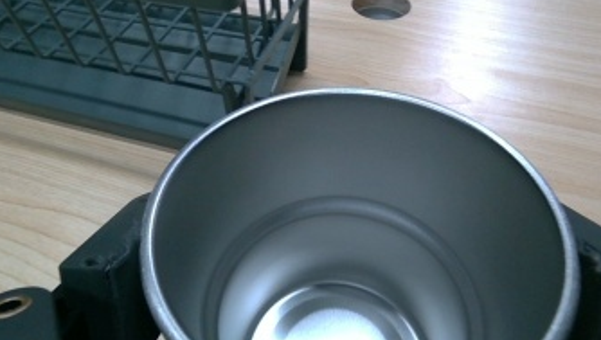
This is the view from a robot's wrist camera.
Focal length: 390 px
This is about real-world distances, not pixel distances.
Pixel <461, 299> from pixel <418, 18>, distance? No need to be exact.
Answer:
11 in
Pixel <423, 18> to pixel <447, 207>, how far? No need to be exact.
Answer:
11 in
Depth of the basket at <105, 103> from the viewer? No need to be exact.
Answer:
9 in
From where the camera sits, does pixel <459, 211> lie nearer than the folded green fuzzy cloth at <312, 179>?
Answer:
no folded green fuzzy cloth visible
